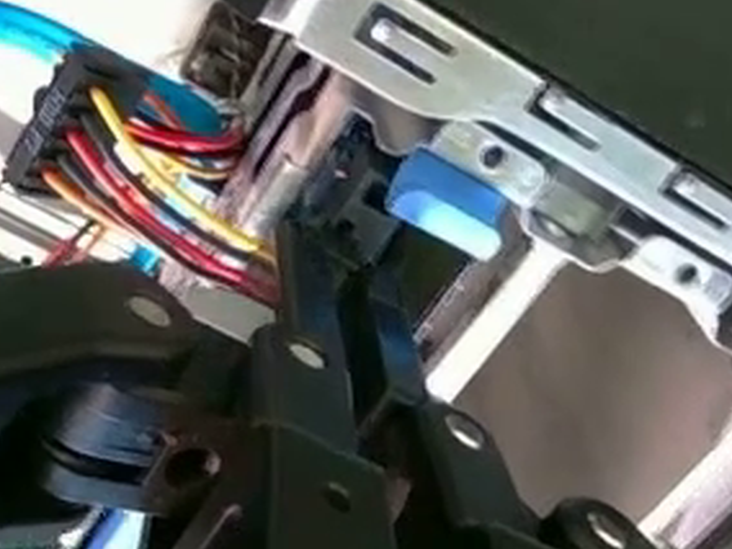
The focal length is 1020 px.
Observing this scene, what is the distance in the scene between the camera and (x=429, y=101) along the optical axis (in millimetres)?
132

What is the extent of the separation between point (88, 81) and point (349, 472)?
0.300 feet

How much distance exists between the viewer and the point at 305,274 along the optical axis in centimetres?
14.8

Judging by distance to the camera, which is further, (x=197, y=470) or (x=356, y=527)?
(x=197, y=470)

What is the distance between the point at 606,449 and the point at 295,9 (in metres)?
0.12

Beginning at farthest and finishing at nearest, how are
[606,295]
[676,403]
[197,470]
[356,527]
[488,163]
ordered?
[606,295], [676,403], [488,163], [197,470], [356,527]

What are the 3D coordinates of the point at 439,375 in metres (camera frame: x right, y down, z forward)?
(0.012, 0.016, 0.167)

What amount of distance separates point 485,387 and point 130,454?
0.19 meters

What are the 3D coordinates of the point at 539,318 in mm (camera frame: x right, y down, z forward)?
(47, 12, 285)

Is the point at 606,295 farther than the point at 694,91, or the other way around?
the point at 606,295

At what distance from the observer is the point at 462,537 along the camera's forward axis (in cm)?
10.6

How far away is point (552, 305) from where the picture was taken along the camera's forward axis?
0.28m

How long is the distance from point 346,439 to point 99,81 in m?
0.08

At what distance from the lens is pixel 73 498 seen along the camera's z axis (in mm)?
110

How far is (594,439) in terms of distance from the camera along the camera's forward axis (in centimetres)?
22.3

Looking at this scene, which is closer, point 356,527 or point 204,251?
point 356,527

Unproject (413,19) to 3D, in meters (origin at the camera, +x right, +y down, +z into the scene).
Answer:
(0.005, -0.030, 0.126)

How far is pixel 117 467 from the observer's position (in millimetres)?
111

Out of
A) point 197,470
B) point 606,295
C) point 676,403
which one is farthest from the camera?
point 606,295

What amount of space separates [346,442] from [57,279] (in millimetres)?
36

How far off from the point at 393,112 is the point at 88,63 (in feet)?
0.17

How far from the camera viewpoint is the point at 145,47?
0.29 metres

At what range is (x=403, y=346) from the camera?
15.1 centimetres
